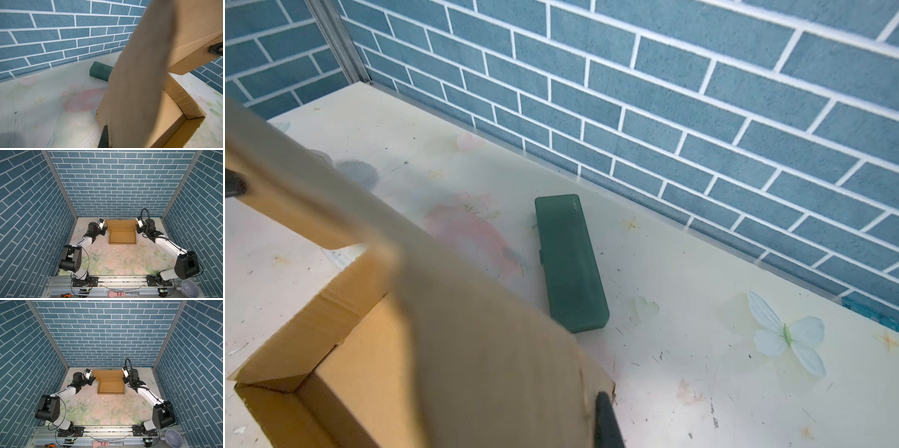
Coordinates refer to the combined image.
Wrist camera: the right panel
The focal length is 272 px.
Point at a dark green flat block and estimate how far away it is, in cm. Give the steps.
Location: (571, 266)
Endpoints: (543, 268), (595, 258)
Size in pixels = √((595 - 543)² + (268 - 258)²) = 53 px
Real size ≈ 6.9 cm
Distance from the camera = focal length × real size / size in pixels = 272 × 6.9 / 53 = 35.4 cm
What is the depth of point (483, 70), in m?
0.46
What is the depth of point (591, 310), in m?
0.32
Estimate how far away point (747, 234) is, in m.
0.43
